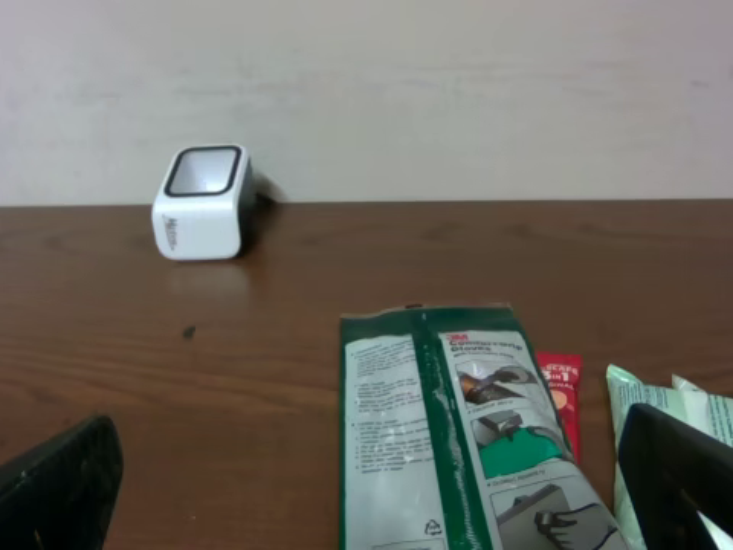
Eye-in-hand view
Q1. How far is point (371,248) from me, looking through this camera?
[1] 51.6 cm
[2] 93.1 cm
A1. [1] 51.6 cm

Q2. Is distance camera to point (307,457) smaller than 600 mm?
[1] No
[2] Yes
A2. [2] Yes

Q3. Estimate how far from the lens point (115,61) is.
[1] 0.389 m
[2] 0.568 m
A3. [2] 0.568 m

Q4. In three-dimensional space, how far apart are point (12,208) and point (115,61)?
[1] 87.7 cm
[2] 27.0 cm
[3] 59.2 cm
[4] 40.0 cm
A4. [2] 27.0 cm

